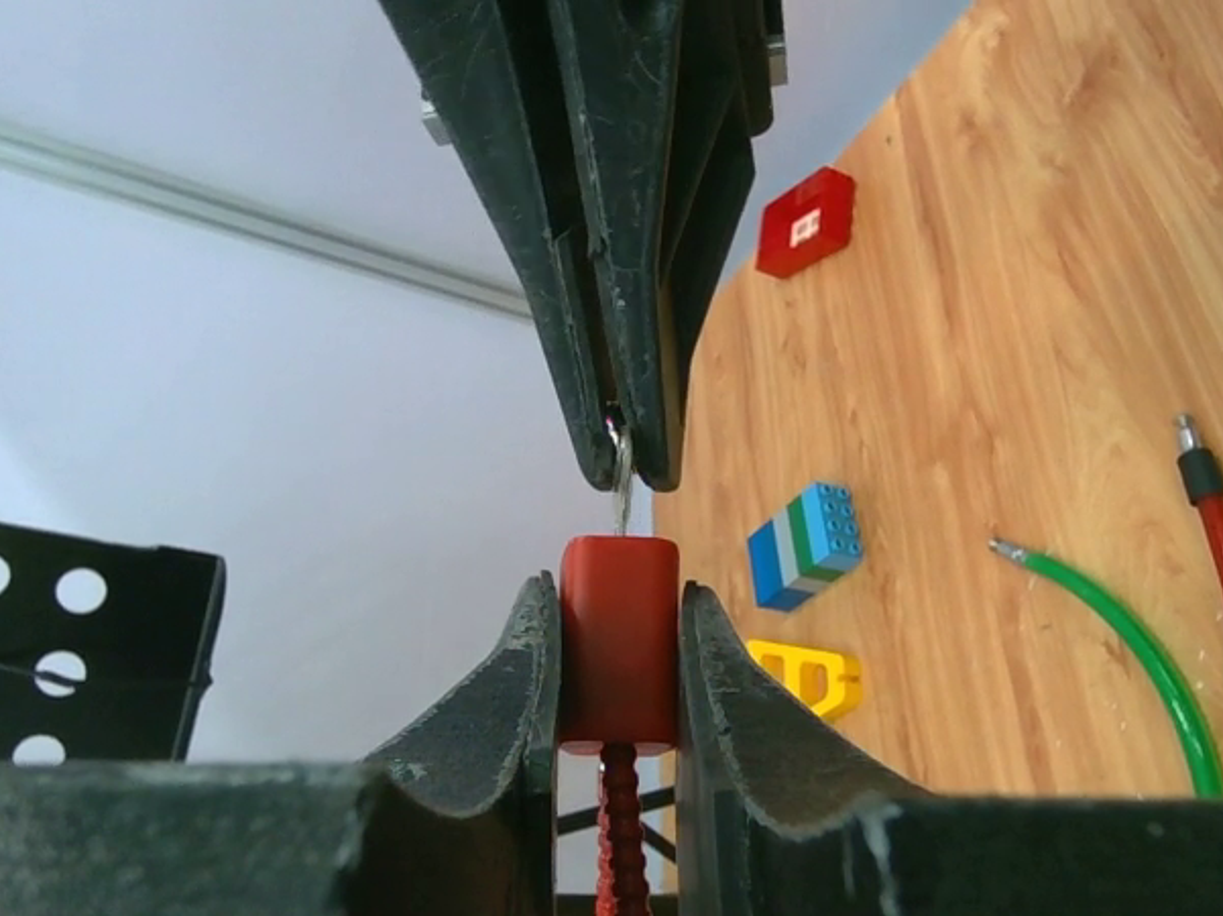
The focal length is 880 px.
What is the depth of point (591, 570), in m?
0.129
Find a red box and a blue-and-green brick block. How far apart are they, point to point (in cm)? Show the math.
Red box: at (804, 222), depth ≈ 78.0 cm
Blue-and-green brick block: at (804, 548), depth ≈ 66.7 cm
Offset across the image ≈ 28.3 cm
Depth offset = 78.0 - 66.7 = 11.3 cm
Straight-line distance = sqrt(offset across the image^2 + depth offset^2) = sqrt(28.3^2 + 11.3^2) = 30.5 cm
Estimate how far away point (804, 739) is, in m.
0.087
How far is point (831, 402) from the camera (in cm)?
72.8
